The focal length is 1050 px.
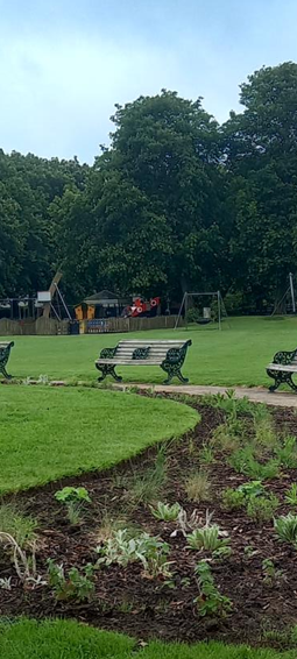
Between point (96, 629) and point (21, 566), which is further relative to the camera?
point (21, 566)

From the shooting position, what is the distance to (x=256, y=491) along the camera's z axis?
320 inches

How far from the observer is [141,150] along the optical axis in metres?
62.5

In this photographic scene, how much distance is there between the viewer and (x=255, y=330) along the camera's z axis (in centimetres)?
4875

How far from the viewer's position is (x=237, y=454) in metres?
10.3

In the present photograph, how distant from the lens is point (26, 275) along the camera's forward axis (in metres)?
77.3

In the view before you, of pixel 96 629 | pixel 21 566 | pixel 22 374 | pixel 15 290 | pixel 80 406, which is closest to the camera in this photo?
pixel 96 629

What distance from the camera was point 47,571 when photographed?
640cm

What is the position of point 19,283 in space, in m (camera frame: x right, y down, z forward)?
(-9.30, -3.24, 77.05)

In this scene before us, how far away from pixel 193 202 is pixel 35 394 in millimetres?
45010

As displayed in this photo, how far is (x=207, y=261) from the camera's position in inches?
2544

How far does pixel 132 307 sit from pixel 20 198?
1772 cm

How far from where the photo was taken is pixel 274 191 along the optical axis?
63.3 m

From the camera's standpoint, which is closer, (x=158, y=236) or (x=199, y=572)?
(x=199, y=572)

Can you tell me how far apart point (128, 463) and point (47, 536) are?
3.29 meters

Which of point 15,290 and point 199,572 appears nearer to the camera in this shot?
point 199,572

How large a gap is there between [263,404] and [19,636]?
1081 centimetres

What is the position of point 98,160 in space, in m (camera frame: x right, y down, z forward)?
(-2.98, -10.13, 64.84)

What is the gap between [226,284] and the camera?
6680 centimetres

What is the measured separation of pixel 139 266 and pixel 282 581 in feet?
178

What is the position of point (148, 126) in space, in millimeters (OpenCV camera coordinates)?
(43, -11721, 62509)

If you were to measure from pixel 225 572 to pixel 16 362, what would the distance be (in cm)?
2622

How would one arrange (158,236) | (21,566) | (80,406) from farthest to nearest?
(158,236) → (80,406) → (21,566)
